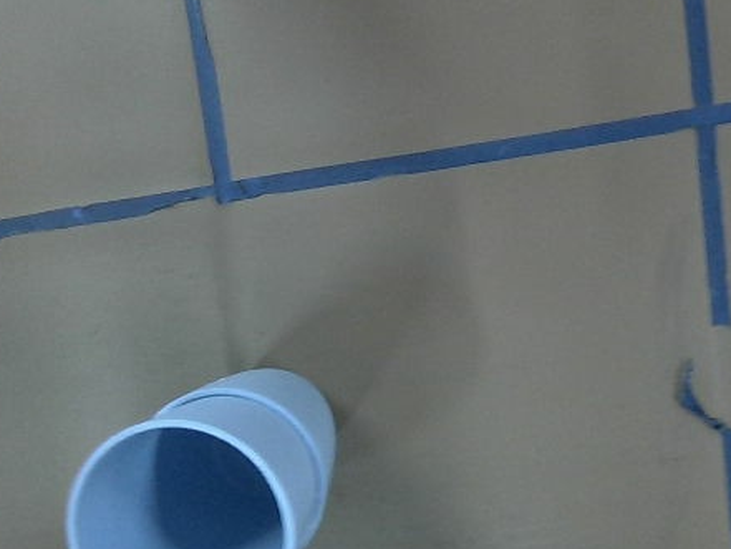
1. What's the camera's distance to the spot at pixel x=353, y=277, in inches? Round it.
15 inches
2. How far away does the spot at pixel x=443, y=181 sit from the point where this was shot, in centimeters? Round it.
38 centimeters
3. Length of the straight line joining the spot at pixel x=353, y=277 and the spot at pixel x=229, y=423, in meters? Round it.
0.13 meters
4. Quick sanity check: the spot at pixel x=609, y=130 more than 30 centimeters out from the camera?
yep
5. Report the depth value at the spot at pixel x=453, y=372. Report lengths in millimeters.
391 millimeters
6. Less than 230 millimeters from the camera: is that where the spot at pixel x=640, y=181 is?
nope
